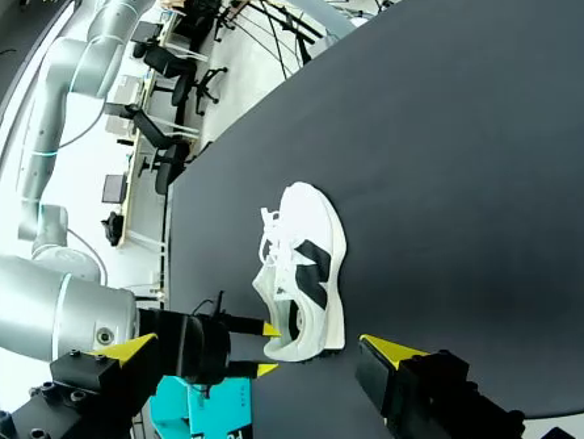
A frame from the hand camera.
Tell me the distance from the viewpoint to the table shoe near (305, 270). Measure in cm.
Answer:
39.7 centimeters
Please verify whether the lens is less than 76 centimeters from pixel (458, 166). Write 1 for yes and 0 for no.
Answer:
1
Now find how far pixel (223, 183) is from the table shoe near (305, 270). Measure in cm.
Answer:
47.3 centimeters
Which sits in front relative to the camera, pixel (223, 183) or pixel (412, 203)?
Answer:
pixel (412, 203)
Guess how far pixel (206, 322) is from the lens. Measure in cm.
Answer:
23.3 centimeters
